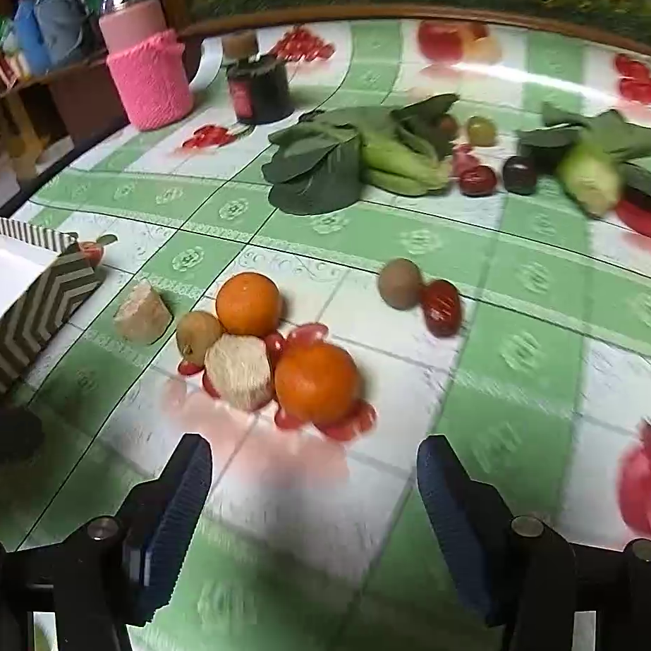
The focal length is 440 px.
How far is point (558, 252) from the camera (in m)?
0.22
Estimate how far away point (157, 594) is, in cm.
6.8
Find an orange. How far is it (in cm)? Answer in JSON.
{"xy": [249, 302], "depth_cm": 19.3}
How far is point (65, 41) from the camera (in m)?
1.10
